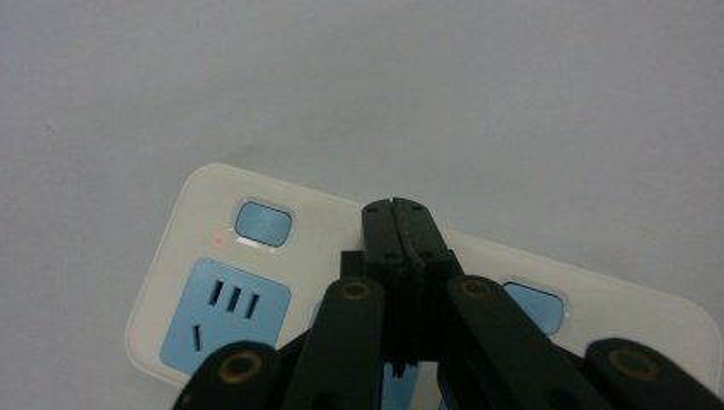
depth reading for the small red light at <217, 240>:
12.0 centimeters
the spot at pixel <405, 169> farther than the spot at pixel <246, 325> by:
3.5 centimeters
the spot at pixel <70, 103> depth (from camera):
17.2 centimeters
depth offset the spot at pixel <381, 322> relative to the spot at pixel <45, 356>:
-8.6 centimeters
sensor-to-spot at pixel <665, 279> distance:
13.1 centimeters
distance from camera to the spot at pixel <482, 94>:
15.2 centimeters
